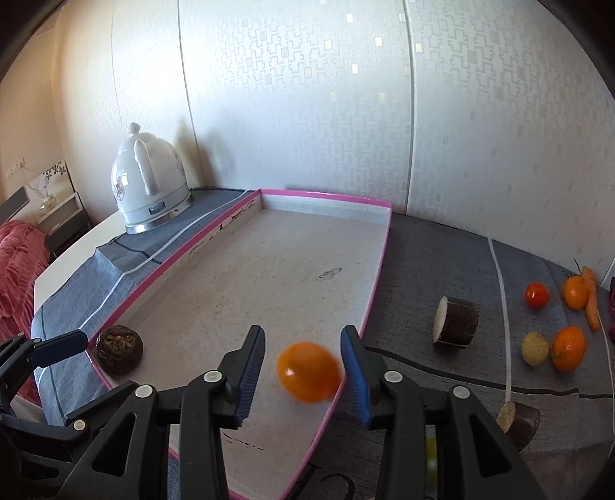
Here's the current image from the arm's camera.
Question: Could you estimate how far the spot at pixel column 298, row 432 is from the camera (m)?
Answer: Roughly 0.113 metres.

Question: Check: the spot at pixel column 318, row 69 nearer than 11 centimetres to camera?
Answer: No.

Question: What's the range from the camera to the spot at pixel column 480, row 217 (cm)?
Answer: Depth: 23.4 centimetres.

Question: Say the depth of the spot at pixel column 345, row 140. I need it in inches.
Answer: Looks like 10.7 inches.

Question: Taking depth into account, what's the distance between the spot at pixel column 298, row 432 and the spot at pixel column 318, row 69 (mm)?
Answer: ~365 millimetres

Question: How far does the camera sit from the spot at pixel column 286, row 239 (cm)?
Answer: About 26.7 centimetres from the camera.

